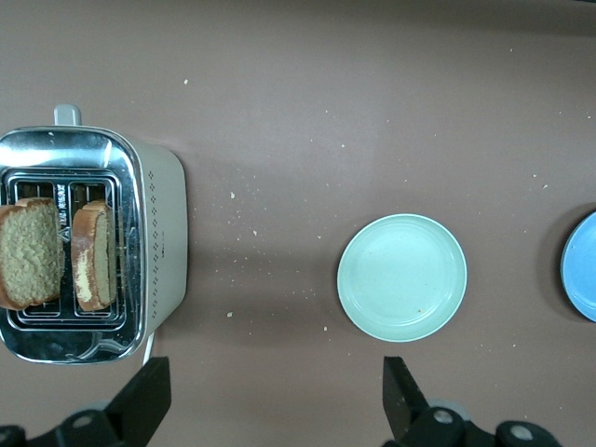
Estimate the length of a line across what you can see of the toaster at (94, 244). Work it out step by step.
Physical span ≈ 24.2 cm
Edges: (94, 128), (94, 362)
Span in pixels = 362 - 128 = 234 px
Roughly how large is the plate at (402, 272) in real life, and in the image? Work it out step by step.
Physical span ≈ 19.8 cm
Edges: (337, 277), (466, 277)
Span in pixels = 466 - 337 = 129 px
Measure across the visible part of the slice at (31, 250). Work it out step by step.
Physical span ≈ 10.5 cm
Edges: (31, 198), (31, 304)
Span in pixels = 304 - 198 = 106 px
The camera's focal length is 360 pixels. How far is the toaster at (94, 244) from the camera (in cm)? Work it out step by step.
Distance from the camera = focal length × physical span / span in pixels = 360 × 24.2 / 234 = 37.2 cm
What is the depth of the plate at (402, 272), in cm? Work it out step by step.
Distance from the camera = focal length × physical span / span in pixels = 360 × 19.8 / 129 = 55.3 cm
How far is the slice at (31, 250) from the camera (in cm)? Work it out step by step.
Distance from the camera = focal length × physical span / span in pixels = 360 × 10.5 / 106 = 35.7 cm
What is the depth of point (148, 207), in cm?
38.0
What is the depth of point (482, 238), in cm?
56.1
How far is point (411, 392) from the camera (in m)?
0.118
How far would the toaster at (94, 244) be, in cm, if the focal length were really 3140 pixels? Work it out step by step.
Distance from the camera = focal length × physical span / span in pixels = 3140 × 24.2 / 234 = 324.7 cm
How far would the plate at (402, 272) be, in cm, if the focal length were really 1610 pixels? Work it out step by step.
Distance from the camera = focal length × physical span / span in pixels = 1610 × 19.8 / 129 = 247.1 cm
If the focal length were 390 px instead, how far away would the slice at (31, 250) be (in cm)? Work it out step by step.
Distance from the camera = focal length × physical span / span in pixels = 390 × 10.5 / 106 = 38.6 cm
